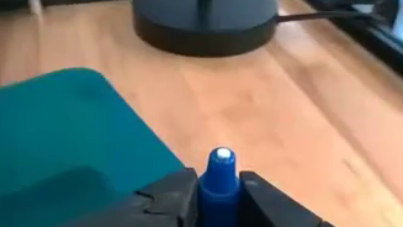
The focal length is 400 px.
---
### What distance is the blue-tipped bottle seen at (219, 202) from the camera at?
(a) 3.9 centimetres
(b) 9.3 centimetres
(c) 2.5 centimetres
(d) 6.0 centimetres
b

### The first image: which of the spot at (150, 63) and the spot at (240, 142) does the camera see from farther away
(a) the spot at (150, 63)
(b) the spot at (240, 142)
a

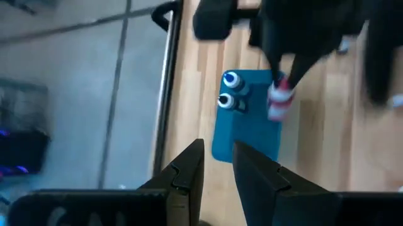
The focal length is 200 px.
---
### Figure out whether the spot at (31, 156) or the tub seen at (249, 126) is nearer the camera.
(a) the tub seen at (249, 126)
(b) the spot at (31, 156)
a

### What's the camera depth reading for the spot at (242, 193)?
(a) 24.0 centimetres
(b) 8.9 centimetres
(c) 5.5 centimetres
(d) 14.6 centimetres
b

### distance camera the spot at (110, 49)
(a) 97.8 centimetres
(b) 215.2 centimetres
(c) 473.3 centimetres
b

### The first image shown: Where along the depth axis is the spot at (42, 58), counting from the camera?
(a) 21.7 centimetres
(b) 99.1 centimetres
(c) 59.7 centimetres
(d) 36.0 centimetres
d

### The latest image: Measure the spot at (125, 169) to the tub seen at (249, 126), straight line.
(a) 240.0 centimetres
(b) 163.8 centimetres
b

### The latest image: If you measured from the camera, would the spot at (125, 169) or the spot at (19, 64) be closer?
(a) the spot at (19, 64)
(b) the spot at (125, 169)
b

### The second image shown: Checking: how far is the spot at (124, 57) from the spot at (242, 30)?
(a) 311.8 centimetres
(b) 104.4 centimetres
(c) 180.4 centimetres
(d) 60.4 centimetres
c

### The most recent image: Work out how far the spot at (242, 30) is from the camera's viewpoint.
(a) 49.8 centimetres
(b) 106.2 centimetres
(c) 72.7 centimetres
a

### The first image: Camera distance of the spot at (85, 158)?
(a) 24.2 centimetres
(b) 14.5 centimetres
a

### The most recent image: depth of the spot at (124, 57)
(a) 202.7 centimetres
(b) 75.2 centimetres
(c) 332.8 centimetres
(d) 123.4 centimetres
a

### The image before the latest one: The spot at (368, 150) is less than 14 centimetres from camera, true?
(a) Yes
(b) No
b

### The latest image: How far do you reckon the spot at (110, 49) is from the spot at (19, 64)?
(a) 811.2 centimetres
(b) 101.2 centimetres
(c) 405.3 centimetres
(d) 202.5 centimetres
d

